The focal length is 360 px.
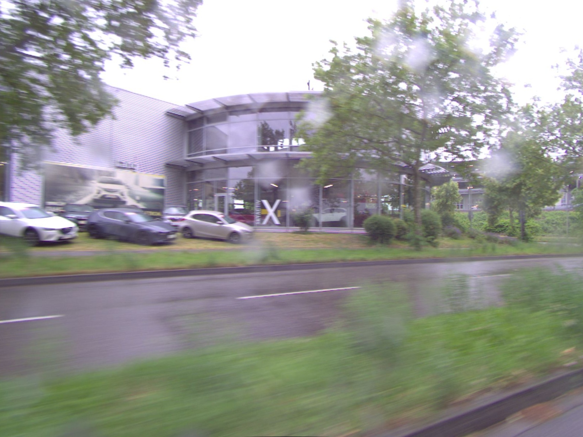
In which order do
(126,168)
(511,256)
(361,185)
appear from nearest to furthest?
(511,256), (126,168), (361,185)

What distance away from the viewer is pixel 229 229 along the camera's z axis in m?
18.6

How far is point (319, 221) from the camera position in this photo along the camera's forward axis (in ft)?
83.7

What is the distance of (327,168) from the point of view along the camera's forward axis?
53.1 feet

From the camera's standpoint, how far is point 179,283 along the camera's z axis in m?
8.10

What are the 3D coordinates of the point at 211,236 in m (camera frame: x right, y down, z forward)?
(-4.34, 0.92, 19.36)

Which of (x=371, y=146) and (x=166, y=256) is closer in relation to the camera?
(x=166, y=256)

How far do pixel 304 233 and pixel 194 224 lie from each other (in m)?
6.59

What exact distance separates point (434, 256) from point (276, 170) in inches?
723

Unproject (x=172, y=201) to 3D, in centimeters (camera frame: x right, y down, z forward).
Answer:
(-944, -131, 2841)

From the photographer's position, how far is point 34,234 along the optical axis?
14.2 metres

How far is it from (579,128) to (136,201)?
29.1 metres

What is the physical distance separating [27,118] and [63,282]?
7052 millimetres

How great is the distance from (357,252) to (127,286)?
771 centimetres

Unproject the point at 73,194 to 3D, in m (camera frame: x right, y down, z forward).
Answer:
(-14.22, -1.50, 23.27)

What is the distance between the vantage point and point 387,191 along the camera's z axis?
42160 mm

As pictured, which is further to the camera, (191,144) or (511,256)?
(191,144)

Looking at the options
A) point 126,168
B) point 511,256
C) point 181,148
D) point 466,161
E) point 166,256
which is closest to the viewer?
point 166,256

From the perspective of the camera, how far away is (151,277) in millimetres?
8850

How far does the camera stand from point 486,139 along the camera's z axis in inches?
683

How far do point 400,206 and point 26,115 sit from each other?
68.2 feet

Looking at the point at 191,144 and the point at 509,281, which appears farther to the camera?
the point at 191,144

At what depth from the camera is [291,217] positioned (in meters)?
22.8
